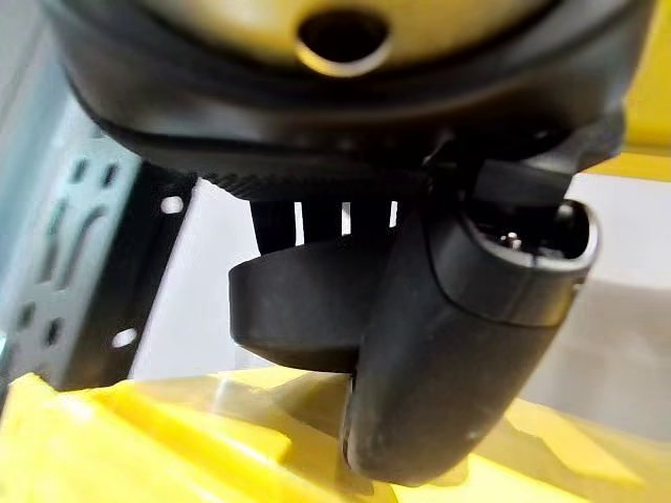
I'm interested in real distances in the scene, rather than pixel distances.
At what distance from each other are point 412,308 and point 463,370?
0.057 feet

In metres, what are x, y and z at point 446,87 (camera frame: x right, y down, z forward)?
(0.014, -0.026, 0.046)

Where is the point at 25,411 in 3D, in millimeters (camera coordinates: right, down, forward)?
(-101, 46, 96)

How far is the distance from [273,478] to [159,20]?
0.093 m

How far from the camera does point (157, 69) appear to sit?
0.045 meters

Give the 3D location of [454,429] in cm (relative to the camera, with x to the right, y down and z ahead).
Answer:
(2.5, 3.9, 7.5)

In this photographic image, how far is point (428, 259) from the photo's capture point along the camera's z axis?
6.0 centimetres

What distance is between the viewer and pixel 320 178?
6.2cm

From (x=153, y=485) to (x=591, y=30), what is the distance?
0.121m

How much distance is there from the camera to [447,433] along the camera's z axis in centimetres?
7.6

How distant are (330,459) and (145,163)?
0.136 metres

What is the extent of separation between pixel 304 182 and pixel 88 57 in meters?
0.038

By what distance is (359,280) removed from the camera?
77 mm

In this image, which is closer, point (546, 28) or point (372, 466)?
point (546, 28)

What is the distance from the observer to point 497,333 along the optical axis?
0.061 metres

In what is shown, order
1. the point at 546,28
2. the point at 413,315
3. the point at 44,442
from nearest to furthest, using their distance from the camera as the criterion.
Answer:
the point at 546,28
the point at 413,315
the point at 44,442

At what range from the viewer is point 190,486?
7.7 centimetres

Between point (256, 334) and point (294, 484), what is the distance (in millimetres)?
39

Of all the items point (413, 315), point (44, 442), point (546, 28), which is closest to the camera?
point (546, 28)

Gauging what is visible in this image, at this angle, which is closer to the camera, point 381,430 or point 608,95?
point 608,95

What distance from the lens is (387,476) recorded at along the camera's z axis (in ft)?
0.280

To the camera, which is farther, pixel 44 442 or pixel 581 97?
pixel 44 442

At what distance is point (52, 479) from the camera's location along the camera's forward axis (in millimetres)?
83
